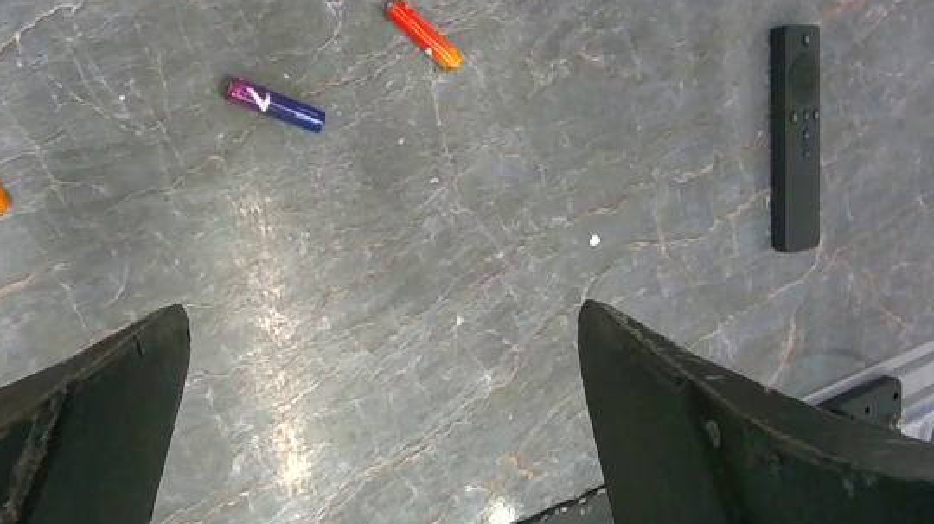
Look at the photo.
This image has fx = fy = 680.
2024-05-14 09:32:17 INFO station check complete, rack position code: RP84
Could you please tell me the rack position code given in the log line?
RP84
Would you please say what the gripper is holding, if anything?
Nothing
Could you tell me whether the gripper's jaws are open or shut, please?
Open
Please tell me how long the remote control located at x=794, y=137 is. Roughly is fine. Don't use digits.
Fifteen centimetres.
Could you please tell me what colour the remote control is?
The remote control is black.
